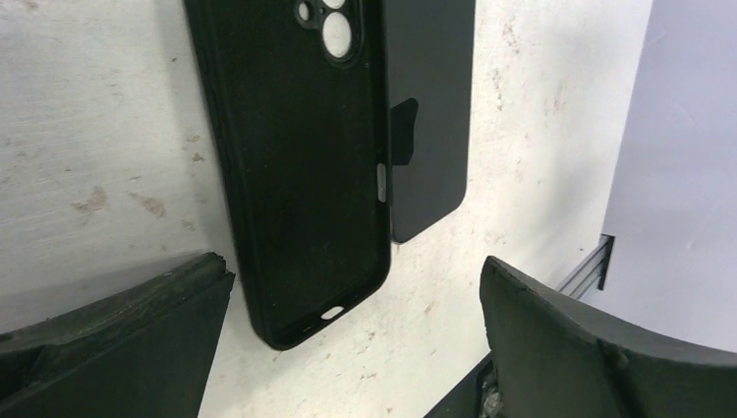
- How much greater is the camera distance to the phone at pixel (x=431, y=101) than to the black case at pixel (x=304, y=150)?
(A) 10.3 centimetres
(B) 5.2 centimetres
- B
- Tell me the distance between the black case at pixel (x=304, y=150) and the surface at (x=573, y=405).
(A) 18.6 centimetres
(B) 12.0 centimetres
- B
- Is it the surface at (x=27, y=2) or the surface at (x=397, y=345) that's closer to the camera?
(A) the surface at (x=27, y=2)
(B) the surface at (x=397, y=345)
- A
